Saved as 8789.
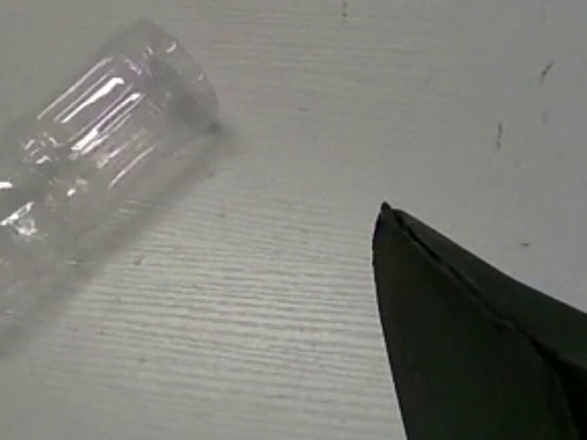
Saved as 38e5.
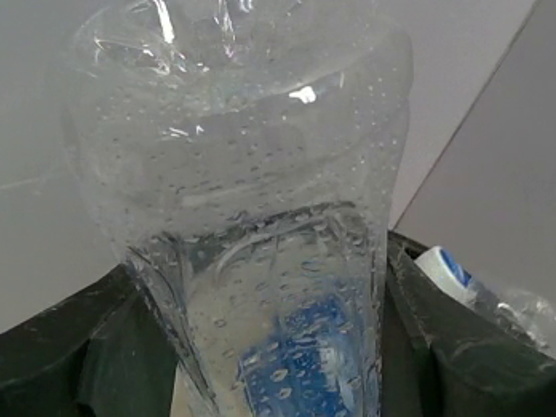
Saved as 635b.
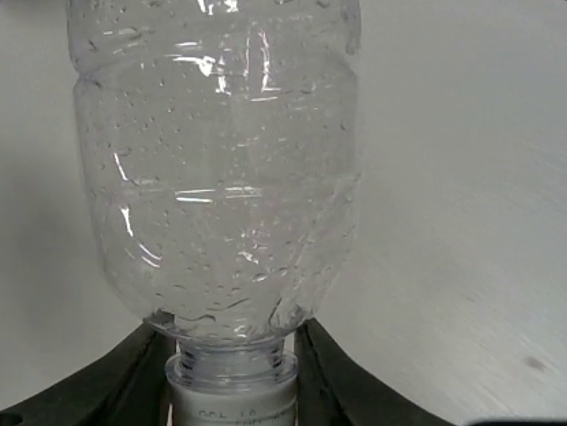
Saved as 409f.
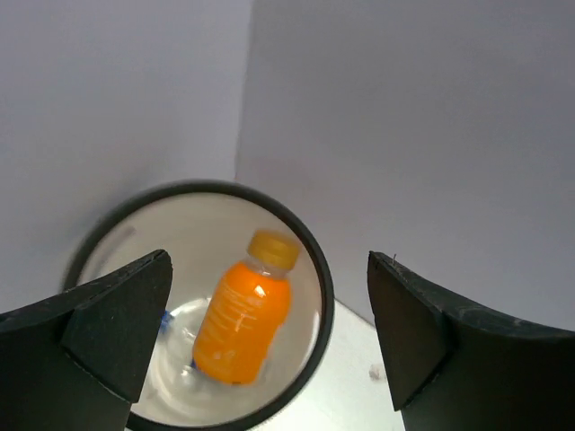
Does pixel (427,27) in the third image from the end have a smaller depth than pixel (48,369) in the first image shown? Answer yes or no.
Yes.

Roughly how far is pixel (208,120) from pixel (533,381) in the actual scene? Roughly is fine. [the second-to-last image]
Around 30 cm.

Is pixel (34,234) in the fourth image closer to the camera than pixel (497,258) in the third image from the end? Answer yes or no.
Yes.

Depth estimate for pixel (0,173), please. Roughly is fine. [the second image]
Around 19 cm.

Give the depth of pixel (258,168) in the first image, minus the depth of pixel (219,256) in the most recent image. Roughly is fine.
10 cm.

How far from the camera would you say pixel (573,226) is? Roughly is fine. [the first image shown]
Around 39 cm.

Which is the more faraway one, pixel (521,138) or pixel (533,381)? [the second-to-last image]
Pixel (521,138).

